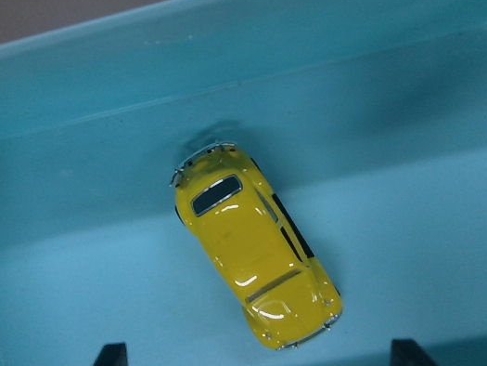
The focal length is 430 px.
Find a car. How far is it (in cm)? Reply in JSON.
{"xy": [227, 204], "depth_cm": 20.1}
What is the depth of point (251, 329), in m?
0.217
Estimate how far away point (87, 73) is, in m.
0.168
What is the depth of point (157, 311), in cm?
24.2
